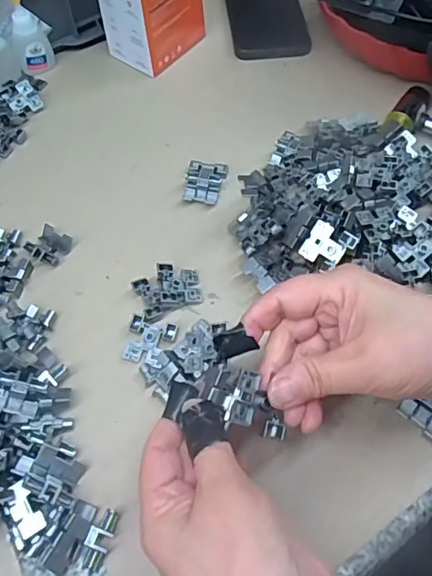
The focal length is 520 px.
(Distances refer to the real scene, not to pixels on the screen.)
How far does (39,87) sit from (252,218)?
27.5cm

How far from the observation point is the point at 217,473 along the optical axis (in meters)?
0.251

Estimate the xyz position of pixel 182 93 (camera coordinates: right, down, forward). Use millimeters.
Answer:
(-33, -192, 493)

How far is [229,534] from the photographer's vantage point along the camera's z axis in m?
0.226

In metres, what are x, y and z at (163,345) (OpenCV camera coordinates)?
(-0.035, 0.037, 0.359)

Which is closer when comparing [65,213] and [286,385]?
[286,385]

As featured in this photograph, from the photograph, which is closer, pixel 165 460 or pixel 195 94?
pixel 165 460

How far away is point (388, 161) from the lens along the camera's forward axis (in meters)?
0.409

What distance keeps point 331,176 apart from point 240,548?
287 millimetres

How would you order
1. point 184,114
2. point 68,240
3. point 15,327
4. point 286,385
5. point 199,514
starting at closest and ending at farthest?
point 199,514 → point 286,385 → point 15,327 → point 68,240 → point 184,114

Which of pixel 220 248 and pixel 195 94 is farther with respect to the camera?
pixel 195 94

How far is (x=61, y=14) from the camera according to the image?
0.494 metres

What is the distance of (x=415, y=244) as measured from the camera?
1.222 feet

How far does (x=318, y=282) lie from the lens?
27.6cm

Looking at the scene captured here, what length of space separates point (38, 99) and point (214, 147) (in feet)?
0.584

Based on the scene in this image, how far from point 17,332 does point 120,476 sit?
114 mm

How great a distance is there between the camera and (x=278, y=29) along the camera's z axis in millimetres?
531

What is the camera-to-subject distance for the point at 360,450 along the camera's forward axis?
32.4cm

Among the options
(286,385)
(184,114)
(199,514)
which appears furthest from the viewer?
(184,114)

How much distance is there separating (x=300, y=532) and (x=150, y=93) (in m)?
0.393

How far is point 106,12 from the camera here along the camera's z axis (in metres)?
0.476

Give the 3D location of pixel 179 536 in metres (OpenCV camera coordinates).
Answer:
(-0.016, 0.105, 0.239)
